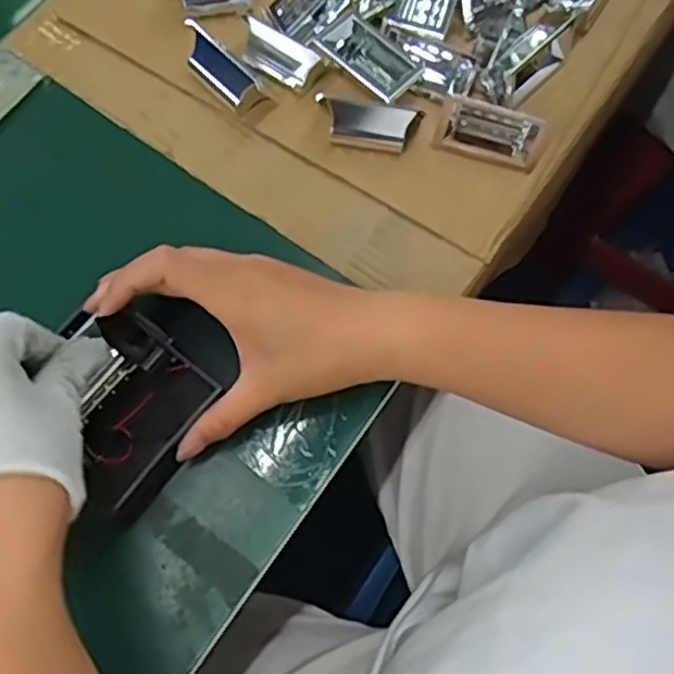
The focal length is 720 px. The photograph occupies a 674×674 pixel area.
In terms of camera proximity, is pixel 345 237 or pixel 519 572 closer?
pixel 519 572

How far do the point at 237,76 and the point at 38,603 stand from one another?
0.313m

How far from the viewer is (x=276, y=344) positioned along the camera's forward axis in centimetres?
35.9

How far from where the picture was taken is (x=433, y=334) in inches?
14.38

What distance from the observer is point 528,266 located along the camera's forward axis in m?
1.229

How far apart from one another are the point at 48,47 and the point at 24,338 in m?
0.228

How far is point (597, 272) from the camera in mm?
1149

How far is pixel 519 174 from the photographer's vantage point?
0.453 m

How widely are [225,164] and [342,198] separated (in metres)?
0.077

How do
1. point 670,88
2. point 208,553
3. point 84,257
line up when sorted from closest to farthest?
point 208,553 → point 84,257 → point 670,88

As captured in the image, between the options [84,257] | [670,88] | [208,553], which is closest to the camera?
[208,553]

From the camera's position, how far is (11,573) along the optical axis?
28.6 cm

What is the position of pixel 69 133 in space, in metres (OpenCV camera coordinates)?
(-0.169, -0.128, 0.451)

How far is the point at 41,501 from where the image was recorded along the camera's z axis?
0.296 meters

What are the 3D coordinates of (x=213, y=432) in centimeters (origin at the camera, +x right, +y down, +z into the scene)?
(-6.3, 4.9, 37.2)

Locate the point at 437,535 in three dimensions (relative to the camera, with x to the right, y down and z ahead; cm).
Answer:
(8.1, 16.0, 59.2)

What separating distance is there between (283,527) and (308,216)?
184 millimetres

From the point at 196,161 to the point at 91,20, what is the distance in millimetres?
124

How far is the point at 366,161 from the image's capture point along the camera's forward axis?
0.447 m

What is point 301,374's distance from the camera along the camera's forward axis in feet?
1.197

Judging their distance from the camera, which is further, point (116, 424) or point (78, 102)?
point (78, 102)

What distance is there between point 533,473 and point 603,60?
0.987 feet
